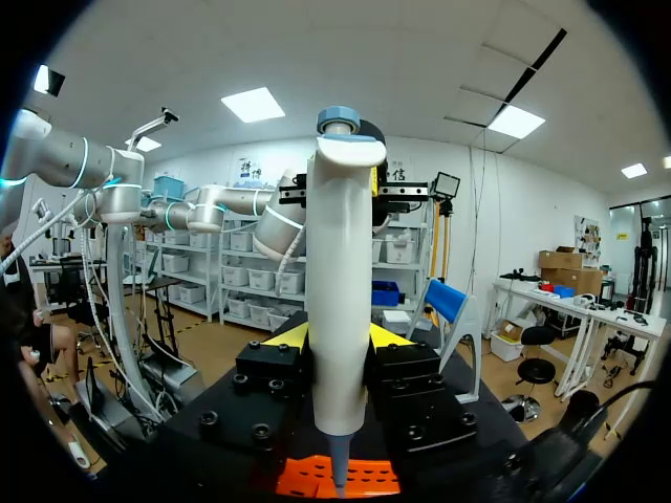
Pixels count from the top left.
Does the surface at (503, 198) lie farther from the camera than the pipette @ (338, 262)? Yes or no? Yes
How far away from the viewer does the surface at (453, 196) sit? 1.92 m
need distance the surface at (430, 204) to the pipette @ (338, 262) 2.29 m
need distance the surface at (289, 287) to the surface at (453, 196) 1.94 m
Q: distance between the surface at (449, 254) and the surface at (448, 347)? 2.38 m
Okay, how far behind the surface at (449, 254) does the surface at (199, 259) sit? 0.53 m
Please tell me the depth of the surface at (448, 347) as seen from the camera. 0.37 m
